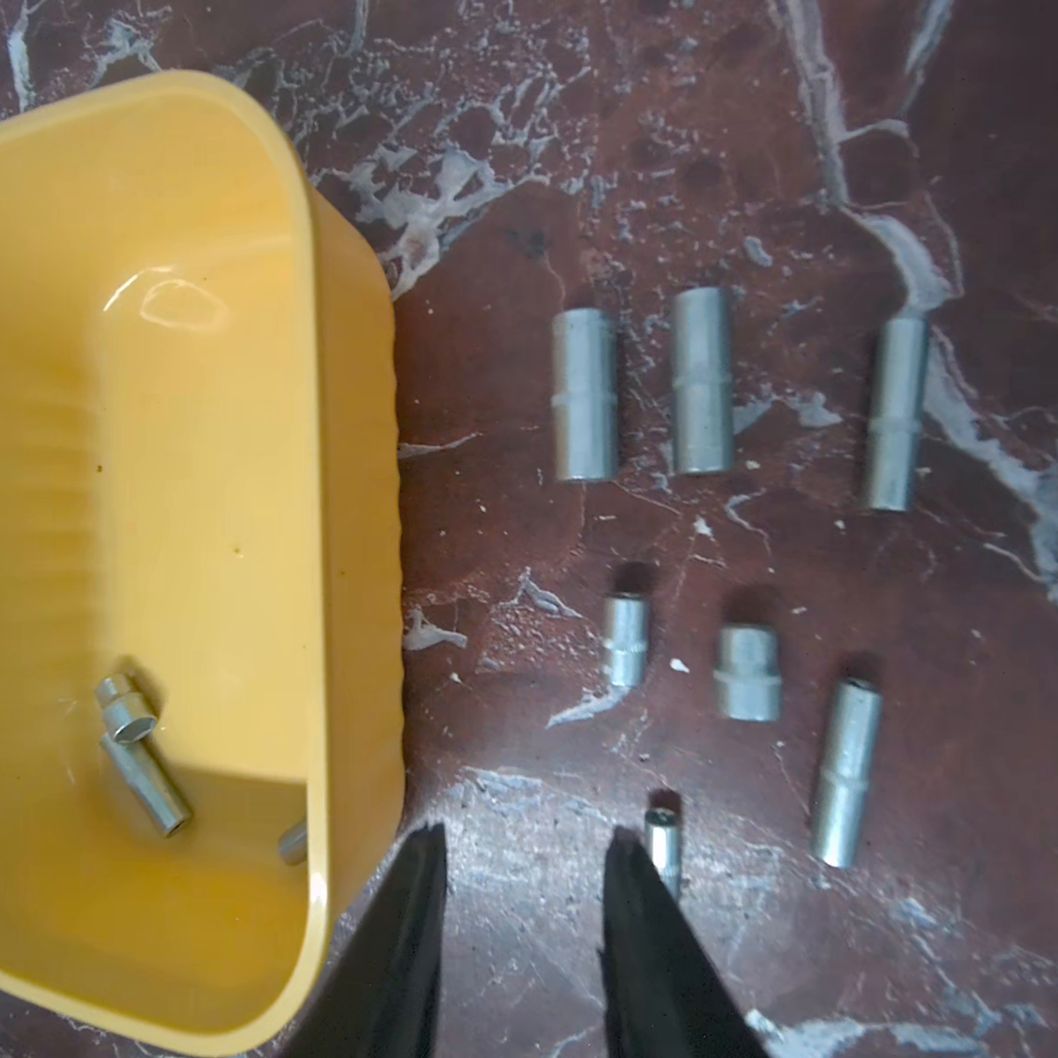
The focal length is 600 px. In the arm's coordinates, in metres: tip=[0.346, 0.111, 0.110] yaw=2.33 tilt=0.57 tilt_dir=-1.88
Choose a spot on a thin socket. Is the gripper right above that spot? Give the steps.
Thin socket: at (665, 838)
Where the gripper would land: (614, 702)
Gap right in the image ≈ 0.016 m
Gap up in the image ≈ -0.035 m
Image right, in the arm's axes = (cos(yaw), sin(yaw)) = (cos(2.33), sin(2.33)) = (-0.688, 0.725)
Image up, in the arm's axes = (-sin(yaw), cos(yaw)) = (-0.725, -0.688)
Move = gap right × image right + gap up × image up = 0.016 × (-0.688, 0.725) + (-0.035) × (-0.725, -0.688) = (0.014, 0.036) m
Target = tip + move = (0.346, 0.111) + (0.014, 0.036) = (0.360, 0.147) m
Distance to move = √(0.014² + 0.036²) = 0.039 m
Lined up (within 0.02 m)? 0.039 ≥ 0.02, so no
